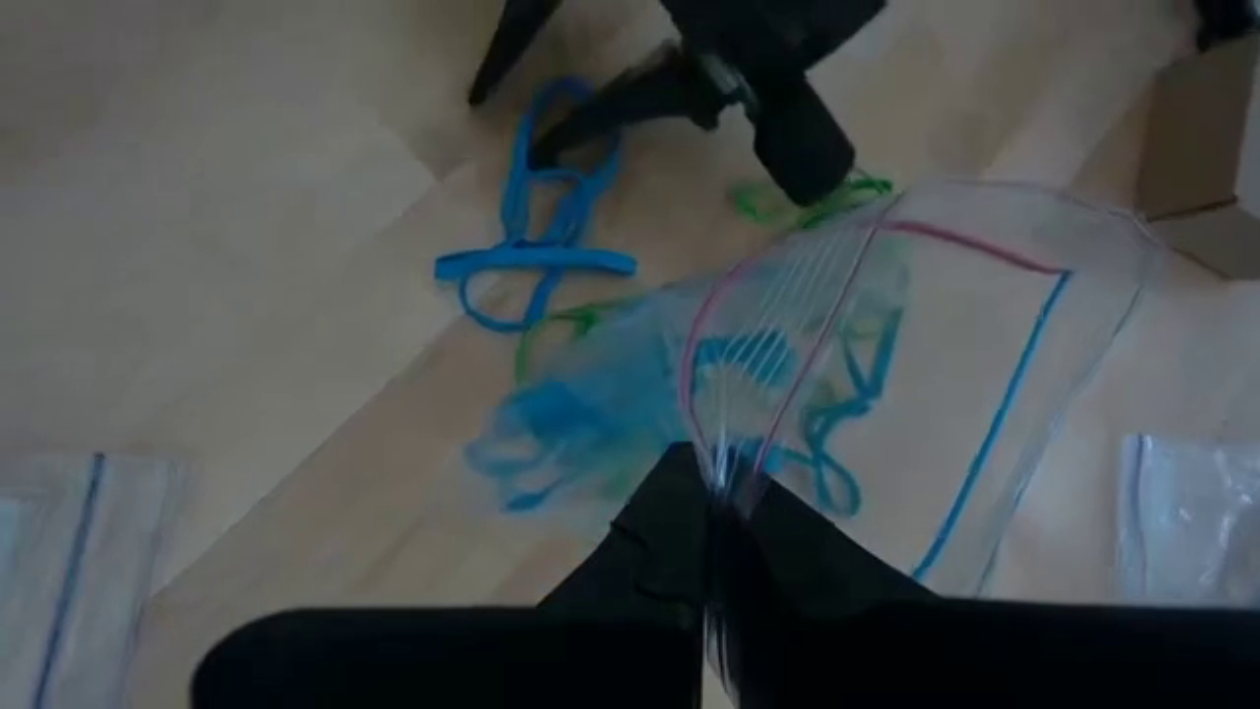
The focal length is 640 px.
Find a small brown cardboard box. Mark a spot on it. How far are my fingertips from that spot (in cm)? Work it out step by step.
Where the fingertips would meet: pixel (698, 466), depth ~ 10.9 cm
Small brown cardboard box: pixel (1201, 154), depth ~ 35.2 cm
Forward = object depth - fingertip depth = 35.2 - 10.9 = 24.3 cm
Right of the fingertips ~ 30.4 cm
Down from the fingertips ~ -13.2 cm
Total distance = sqrt(forward**2 + right**2 + down**2) = sqrt(24.3**2 + 30.4**2 + (-13.2)**2) = 41.1 cm
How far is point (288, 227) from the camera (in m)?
0.228
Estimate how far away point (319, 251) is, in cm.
23.1
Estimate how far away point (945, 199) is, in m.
0.332
